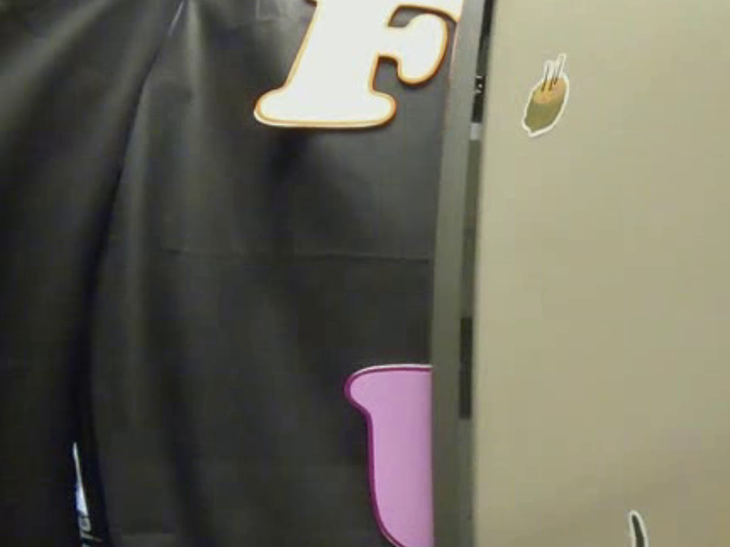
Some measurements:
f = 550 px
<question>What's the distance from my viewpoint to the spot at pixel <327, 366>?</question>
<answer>About 653 millimetres.</answer>
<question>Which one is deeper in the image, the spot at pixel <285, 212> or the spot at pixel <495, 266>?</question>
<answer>The spot at pixel <285, 212>.</answer>
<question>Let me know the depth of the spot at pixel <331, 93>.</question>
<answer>About 676 millimetres.</answer>
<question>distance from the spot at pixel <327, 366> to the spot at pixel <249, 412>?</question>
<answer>About 117 millimetres.</answer>
